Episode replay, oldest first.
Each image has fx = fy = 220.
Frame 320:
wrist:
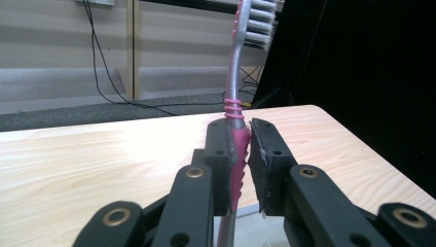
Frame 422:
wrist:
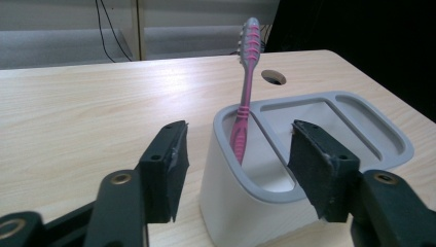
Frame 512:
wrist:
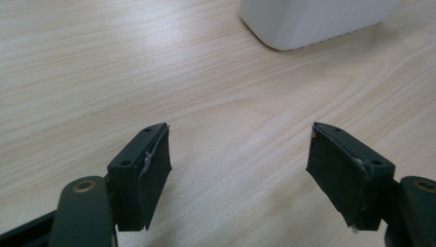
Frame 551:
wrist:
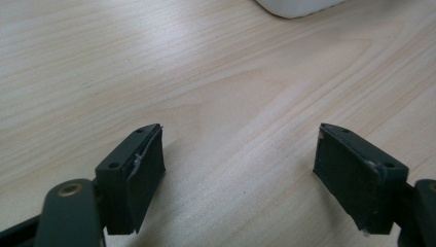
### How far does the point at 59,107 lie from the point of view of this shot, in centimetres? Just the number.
12.0

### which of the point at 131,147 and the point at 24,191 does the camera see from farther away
point at 24,191

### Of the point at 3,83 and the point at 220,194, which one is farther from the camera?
point at 3,83

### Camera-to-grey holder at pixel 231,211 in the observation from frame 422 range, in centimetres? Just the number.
14.5

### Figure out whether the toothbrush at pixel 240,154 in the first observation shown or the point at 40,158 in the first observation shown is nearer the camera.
toothbrush at pixel 240,154 in the first observation shown

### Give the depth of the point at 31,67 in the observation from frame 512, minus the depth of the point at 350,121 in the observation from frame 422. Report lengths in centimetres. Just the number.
-2.8

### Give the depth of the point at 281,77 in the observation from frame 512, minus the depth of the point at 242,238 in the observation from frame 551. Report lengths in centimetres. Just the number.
7.6

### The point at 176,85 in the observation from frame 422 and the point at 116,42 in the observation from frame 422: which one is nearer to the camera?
point at 176,85 in the observation from frame 422

